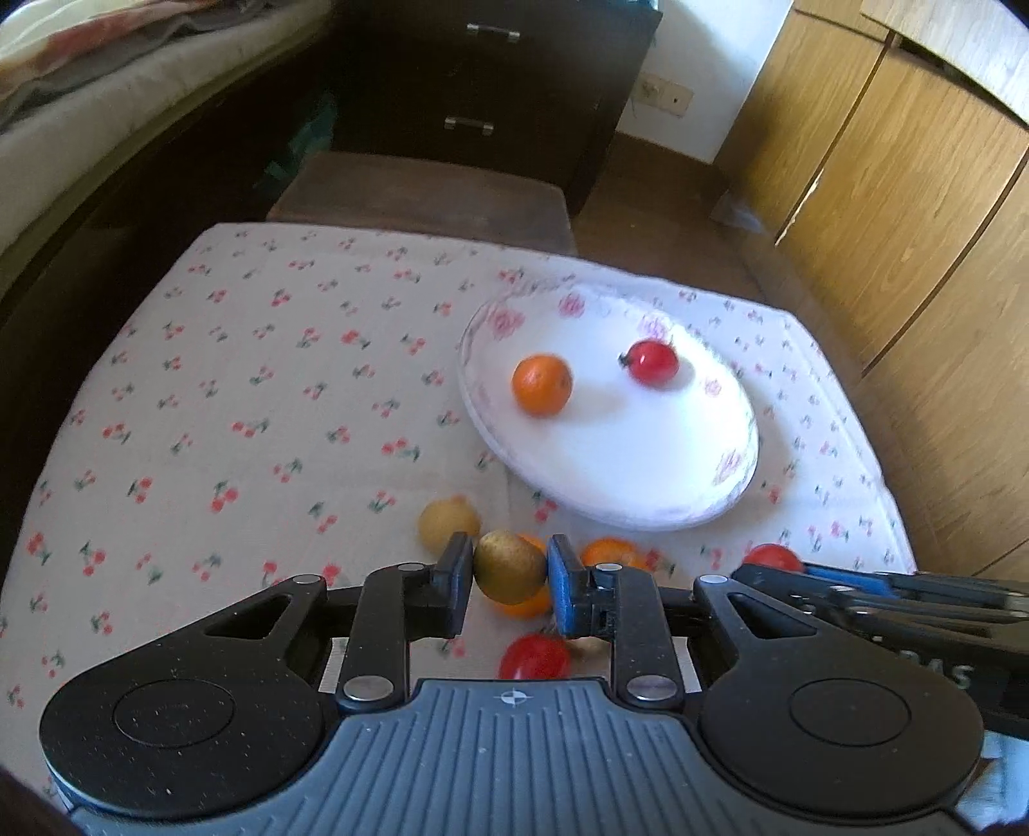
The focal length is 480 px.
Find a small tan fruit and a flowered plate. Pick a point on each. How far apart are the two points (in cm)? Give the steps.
Small tan fruit: pixel (509, 567), depth: about 14.0 cm
Flowered plate: pixel (637, 456), depth: about 27.7 cm
Offset across the image: about 7.9 cm
Depth offset = 27.7 - 14.0 = 13.7 cm
Straight-line distance = sqrt(offset across the image^2 + depth offset^2) = sqrt(7.9^2 + 13.7^2) = 15.8 cm
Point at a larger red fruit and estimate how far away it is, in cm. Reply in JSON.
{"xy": [534, 657], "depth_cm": 17.6}
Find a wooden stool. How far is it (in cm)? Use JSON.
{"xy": [337, 190], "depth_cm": 39.0}
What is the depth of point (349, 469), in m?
0.231
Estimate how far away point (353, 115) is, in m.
0.732
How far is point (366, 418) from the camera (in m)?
0.252
